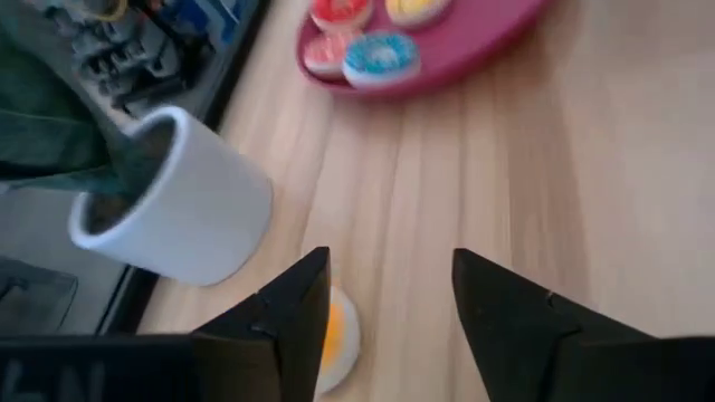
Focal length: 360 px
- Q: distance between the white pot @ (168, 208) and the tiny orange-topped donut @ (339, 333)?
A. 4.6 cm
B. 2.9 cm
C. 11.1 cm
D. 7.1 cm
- C
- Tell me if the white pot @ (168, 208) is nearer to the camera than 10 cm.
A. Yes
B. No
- B
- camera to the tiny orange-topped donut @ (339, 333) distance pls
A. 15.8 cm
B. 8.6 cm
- A
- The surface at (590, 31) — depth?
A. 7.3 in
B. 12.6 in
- A
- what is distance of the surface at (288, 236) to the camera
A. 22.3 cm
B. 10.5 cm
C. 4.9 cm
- A
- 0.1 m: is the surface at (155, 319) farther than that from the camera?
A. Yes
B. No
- A
